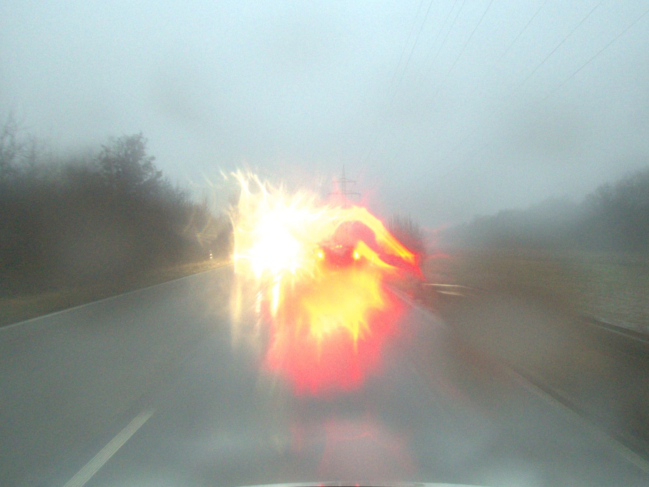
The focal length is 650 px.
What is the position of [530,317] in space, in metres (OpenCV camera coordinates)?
(3.26, 1.12, 10.32)

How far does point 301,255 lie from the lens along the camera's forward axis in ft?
157

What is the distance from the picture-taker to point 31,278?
2265cm

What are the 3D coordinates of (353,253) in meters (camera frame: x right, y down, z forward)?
(0.89, 0.28, 20.04)

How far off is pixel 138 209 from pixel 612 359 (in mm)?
32510

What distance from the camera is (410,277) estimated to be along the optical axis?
2344cm

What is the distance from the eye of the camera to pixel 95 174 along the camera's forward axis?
36651 millimetres

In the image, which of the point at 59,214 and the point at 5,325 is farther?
the point at 59,214

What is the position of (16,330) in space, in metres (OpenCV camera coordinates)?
(-5.46, 1.47, 11.73)

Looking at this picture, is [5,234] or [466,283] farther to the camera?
[5,234]

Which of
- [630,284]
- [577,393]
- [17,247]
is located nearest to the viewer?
[630,284]

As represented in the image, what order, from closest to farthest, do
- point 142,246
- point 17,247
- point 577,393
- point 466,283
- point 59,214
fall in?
point 577,393
point 466,283
point 17,247
point 59,214
point 142,246

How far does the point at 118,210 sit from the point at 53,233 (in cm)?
1106

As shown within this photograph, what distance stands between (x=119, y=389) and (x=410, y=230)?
3706cm

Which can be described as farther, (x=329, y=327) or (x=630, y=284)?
(x=329, y=327)

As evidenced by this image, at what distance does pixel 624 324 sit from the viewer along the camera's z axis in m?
6.64

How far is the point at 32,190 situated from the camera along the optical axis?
81.6ft

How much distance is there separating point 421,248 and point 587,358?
36.0m

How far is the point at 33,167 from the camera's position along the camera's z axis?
2549 cm

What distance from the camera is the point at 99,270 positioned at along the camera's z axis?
2834 centimetres

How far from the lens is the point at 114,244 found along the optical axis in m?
33.4

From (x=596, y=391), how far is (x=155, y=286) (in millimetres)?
17084

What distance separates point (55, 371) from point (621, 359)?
660 centimetres
